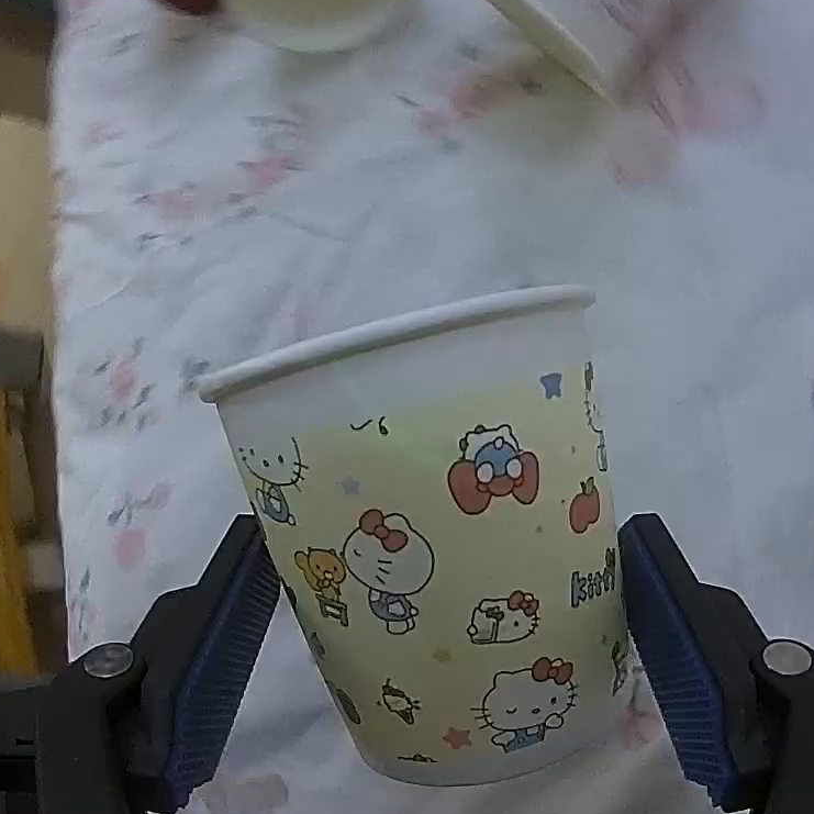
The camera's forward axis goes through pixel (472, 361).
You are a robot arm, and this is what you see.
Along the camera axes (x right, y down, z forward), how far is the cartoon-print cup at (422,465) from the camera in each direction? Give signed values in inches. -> (-0.1, 0.6, 3.4)
